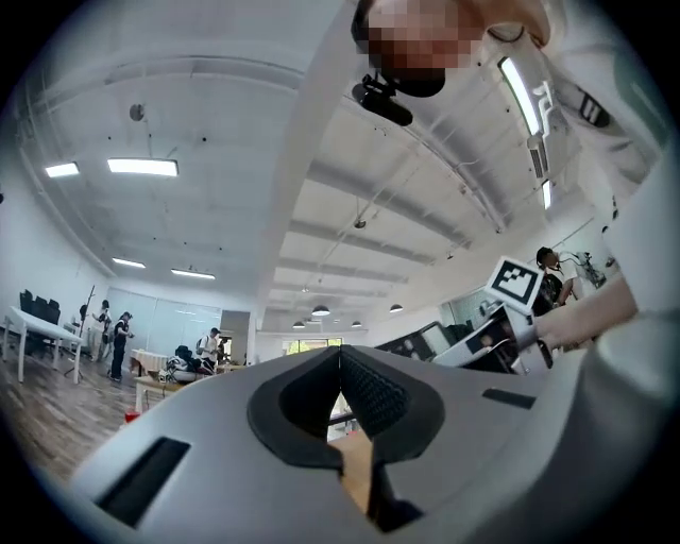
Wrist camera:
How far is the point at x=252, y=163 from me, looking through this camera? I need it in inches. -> The z-distance from the camera to the point at x=252, y=163 is 86.9 in.
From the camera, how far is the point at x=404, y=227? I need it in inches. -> The z-distance from the camera to the point at x=404, y=227 is 159.2 in.
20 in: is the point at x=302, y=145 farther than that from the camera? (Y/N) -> Y
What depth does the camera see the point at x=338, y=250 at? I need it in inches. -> The range from the camera to the point at x=338, y=250 is 183.1 in.
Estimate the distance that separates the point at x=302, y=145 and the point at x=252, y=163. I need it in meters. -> The distance of the point at x=302, y=145 from the point at x=252, y=163 is about 2.152 m.
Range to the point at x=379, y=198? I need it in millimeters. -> The point at x=379, y=198 sits 3007 mm from the camera.
